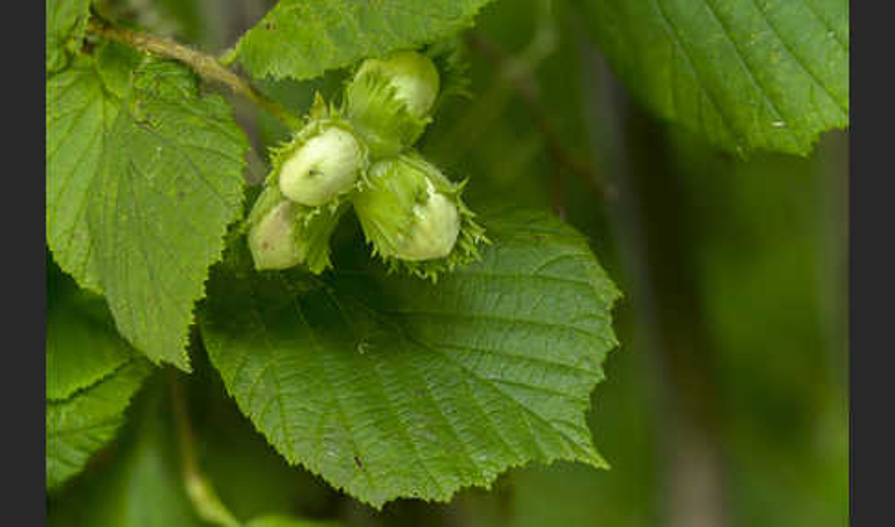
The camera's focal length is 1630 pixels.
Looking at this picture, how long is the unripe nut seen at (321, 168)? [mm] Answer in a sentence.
Measured end to end, the unripe nut seen at (321, 168) is approximately 16 mm.

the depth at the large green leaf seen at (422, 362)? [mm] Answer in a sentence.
Relative to the camera, the large green leaf seen at (422, 362) sits at a depth of 320 mm.

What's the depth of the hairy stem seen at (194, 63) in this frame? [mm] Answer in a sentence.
Seen from the camera, the hairy stem seen at (194, 63) lies at a depth of 305 mm.

